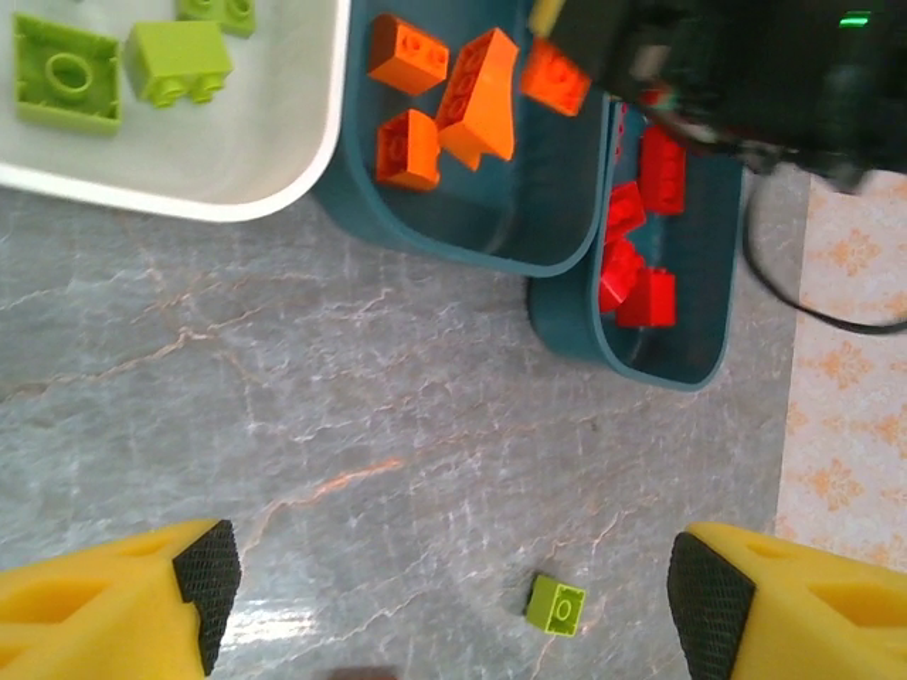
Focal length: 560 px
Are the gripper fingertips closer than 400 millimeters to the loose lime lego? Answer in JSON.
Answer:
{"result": true}
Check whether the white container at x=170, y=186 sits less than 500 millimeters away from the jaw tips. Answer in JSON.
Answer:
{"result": true}
